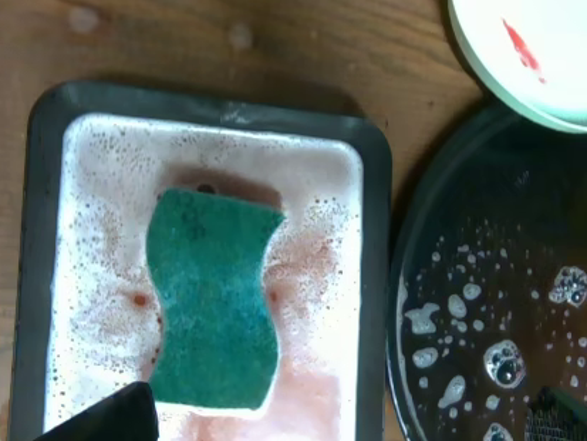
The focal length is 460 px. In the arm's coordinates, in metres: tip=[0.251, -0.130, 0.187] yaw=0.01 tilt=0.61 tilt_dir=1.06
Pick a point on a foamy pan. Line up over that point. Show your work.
Foamy pan: at (43, 275)
Going straight down, the gripper lands at: (240, 323)
Offset right in the image ≈ -0.102 m
Offset up in the image ≈ 0.026 m
Image right, in the arm's axes = (cos(yaw), sin(yaw)) = (cos(0.01), sin(0.01)) = (1.000, 0.010)
Image up, in the arm's axes = (-sin(yaw), cos(yaw)) = (-0.010, 1.000)
Move = offset right × image right + offset up × image up = -0.102 × (1.000, 0.010) + 0.026 × (-0.010, 1.000) = (-0.102, 0.025) m
Target = tip + move = (0.251, -0.130) + (-0.102, 0.025) = (0.149, -0.105) m
Distance to move = √((-0.102)² + 0.025²) = 0.105 m
Lined up to begin with (within 0.02 m)? 0.105 ≥ 0.02, so no
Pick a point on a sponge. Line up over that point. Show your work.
Sponge: at (215, 300)
Going straight down, the gripper lands at: (240, 323)
Offset right in the image ≈ -0.014 m
Offset up in the image ≈ 0.013 m
Image right, in the arm's axes = (cos(yaw), sin(yaw)) = (cos(0.01), sin(0.01)) = (1.000, 0.010)
Image up, in the arm's axes = (-sin(yaw), cos(yaw)) = (-0.010, 1.000)
Move = offset right × image right + offset up × image up = -0.014 × (1.000, 0.010) + 0.013 × (-0.010, 1.000) = (-0.014, 0.013) m
Target = tip + move = (0.251, -0.130) + (-0.014, 0.013) = (0.237, -0.117) m
Distance to move = √((-0.014)² + 0.013²) = 0.019 m
Lined up to begin with (within 0.02 m)? 0.019 < 0.02, so yes
